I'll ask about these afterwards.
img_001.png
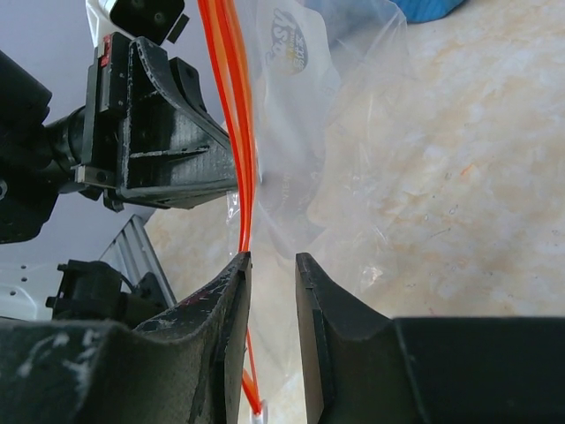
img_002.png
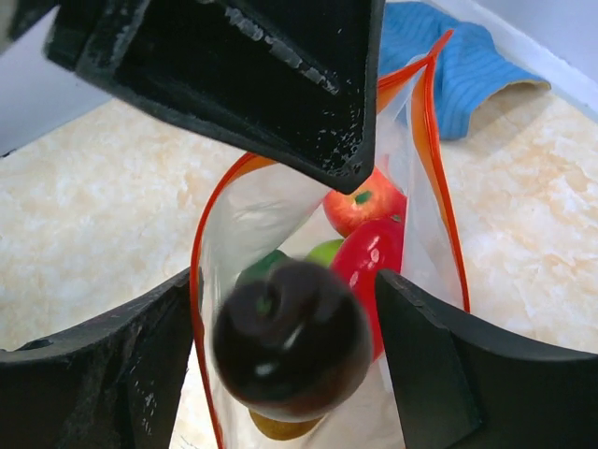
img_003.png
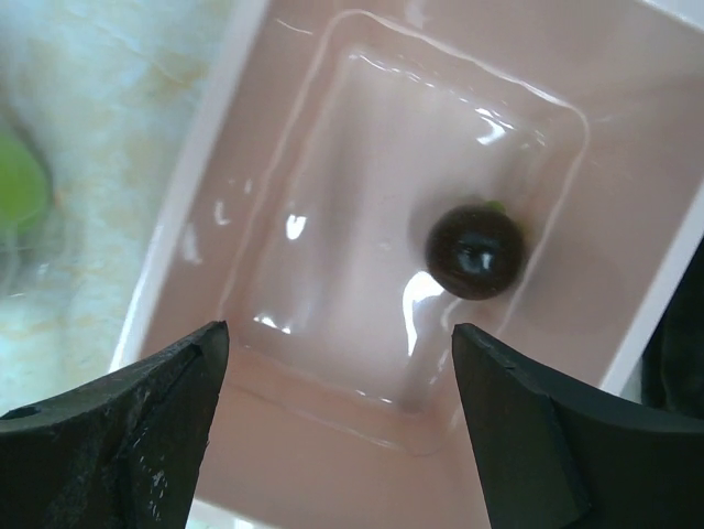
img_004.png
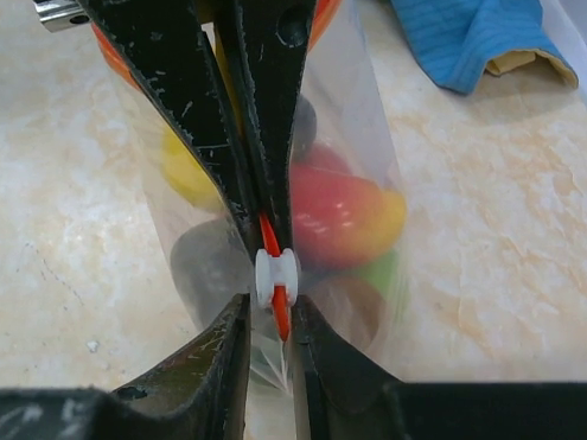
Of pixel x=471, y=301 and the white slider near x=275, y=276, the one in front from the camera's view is the white slider near x=275, y=276.
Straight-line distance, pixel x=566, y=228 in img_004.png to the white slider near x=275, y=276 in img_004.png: 16.1 in.
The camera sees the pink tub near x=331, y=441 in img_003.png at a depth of 11.2 in.
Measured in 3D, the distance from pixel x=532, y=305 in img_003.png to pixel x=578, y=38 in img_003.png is 6.3 in.
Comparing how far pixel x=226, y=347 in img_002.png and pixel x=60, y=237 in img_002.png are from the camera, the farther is pixel x=60, y=237 in img_002.png.
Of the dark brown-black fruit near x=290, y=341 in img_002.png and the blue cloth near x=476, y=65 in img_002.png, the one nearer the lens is the dark brown-black fruit.
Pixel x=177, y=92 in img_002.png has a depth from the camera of 3.0 in.
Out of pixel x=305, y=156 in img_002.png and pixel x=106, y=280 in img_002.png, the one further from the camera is pixel x=106, y=280 in img_002.png.
